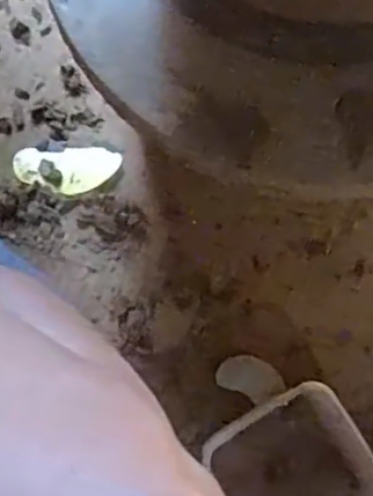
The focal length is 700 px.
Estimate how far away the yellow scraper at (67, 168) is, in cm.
73.2
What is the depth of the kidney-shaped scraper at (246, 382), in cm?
68.4
